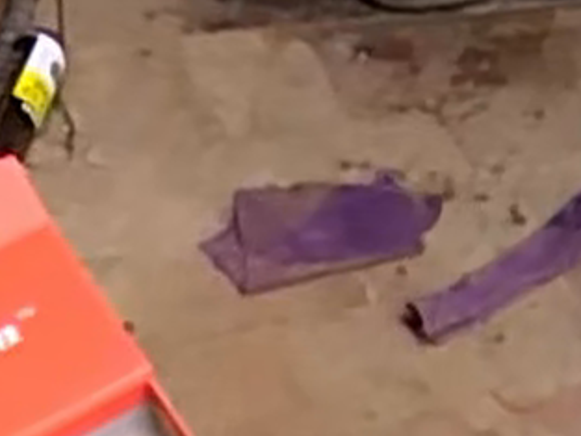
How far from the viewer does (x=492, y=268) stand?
1124 millimetres

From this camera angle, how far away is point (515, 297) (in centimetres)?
110.1

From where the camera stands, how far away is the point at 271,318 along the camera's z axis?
111.2 centimetres

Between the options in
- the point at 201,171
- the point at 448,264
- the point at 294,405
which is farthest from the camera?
the point at 201,171

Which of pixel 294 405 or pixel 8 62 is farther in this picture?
pixel 8 62

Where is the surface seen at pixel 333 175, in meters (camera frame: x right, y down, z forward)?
(0.035, -0.035, 1.222)

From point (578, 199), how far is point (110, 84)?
0.433m

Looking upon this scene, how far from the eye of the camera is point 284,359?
107.5cm

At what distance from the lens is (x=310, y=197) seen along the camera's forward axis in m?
1.184

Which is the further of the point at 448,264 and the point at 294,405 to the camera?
the point at 448,264

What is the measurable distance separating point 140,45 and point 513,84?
1.146 ft

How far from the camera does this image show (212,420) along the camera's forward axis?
39.91 inches

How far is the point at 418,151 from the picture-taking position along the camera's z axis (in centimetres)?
125.0

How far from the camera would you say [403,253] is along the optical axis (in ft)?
3.811

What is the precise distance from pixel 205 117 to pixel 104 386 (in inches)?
17.49

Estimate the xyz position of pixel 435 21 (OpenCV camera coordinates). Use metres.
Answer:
(0.135, -0.185, 1.385)

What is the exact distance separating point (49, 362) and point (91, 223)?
264 millimetres

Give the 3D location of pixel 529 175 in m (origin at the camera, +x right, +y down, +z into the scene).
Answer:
(0.198, -0.035, 1.220)

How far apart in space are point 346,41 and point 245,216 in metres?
0.273

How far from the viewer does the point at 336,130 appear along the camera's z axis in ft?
4.136

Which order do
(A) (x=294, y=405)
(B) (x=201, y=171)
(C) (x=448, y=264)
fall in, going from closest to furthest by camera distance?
(A) (x=294, y=405) → (C) (x=448, y=264) → (B) (x=201, y=171)

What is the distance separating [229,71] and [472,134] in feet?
0.753
